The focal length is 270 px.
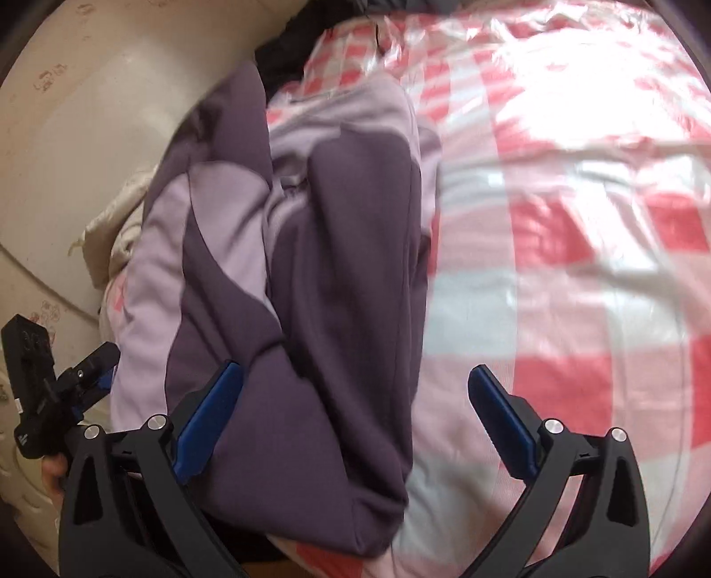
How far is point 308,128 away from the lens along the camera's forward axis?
20.2cm

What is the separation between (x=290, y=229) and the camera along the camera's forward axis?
13.1cm

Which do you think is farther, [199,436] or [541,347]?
[541,347]

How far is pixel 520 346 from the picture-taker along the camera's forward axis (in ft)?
0.404

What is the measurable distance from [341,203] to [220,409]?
0.099 m

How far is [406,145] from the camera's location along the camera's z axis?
5.43 inches

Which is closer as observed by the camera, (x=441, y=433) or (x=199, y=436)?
(x=199, y=436)

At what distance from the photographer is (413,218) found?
0.118 metres

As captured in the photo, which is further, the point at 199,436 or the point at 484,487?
the point at 484,487

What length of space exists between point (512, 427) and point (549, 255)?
0.113 metres

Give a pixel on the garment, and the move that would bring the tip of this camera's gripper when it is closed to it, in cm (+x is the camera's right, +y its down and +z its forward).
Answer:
(337, 284), offset (-0.7, -3.9, -2.4)

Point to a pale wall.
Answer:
(89,133)

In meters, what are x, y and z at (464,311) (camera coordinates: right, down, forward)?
(0.061, 0.012, 0.140)

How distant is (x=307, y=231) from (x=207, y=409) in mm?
87

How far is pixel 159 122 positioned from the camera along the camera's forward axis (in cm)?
60.0

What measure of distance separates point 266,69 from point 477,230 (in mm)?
910

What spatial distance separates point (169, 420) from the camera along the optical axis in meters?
0.062

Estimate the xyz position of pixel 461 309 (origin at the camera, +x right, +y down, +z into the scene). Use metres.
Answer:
(0.059, 0.011, 0.141)

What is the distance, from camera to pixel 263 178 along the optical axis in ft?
0.513
